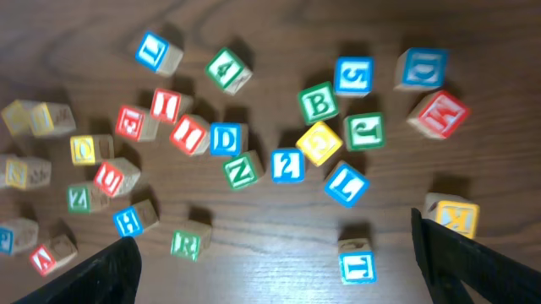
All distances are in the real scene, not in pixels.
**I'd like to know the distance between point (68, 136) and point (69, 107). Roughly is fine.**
That's roughly 36 mm.

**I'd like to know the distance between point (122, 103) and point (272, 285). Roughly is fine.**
That's roughly 269 mm.

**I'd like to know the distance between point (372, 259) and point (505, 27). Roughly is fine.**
That's roughly 236 mm.

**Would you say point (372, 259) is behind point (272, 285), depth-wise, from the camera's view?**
Nope

